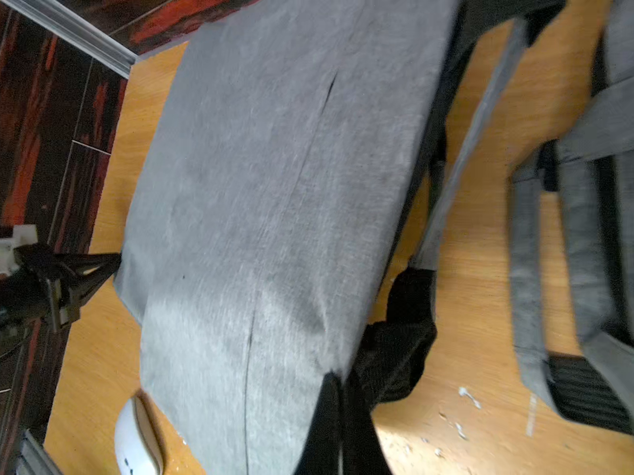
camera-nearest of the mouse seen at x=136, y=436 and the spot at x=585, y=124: spot at x=585, y=124
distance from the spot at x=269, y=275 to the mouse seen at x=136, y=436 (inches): 15
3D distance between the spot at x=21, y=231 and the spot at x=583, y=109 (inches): 23
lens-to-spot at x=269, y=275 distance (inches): 5
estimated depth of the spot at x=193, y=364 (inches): 6
